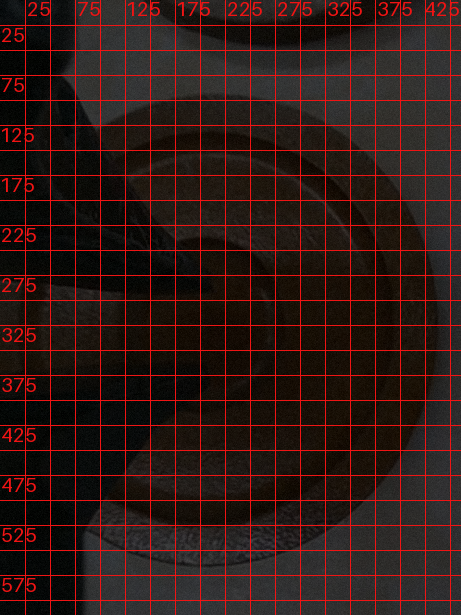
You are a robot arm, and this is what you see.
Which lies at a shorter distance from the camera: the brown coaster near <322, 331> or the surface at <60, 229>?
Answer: the surface at <60, 229>
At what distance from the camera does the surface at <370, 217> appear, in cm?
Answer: 14.7 cm
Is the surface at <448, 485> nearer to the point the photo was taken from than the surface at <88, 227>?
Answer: no
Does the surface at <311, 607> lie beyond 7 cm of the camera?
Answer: yes
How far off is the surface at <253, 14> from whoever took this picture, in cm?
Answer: 16.0 cm
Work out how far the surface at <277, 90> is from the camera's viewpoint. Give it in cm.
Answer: 16.6 cm
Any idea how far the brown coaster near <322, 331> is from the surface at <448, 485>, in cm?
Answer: 4.6 cm
